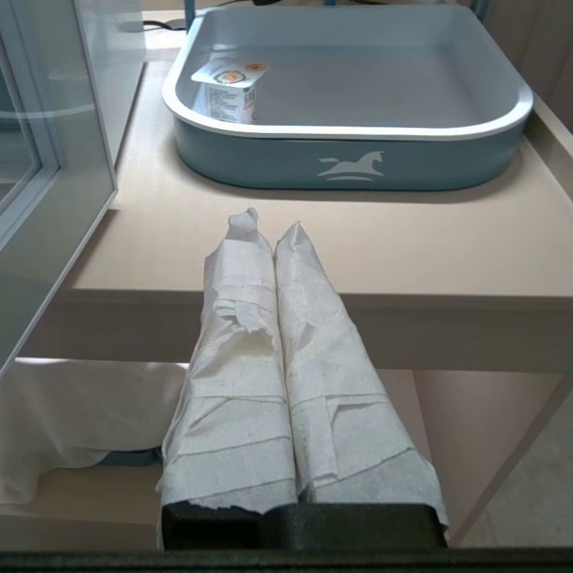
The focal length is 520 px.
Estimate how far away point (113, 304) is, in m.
0.405
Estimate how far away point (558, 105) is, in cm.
97.0
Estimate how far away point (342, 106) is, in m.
0.588
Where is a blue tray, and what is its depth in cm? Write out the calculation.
Pixel: (352, 155)
Opposite edges: (162, 97), (532, 97)
Size in pixels = 532 - 162 = 370 px
Actual size ≈ 34.0 cm
Distance from the camera = focal length · actual size / size in pixels = 520 · 34.0 / 370 = 47.8 cm
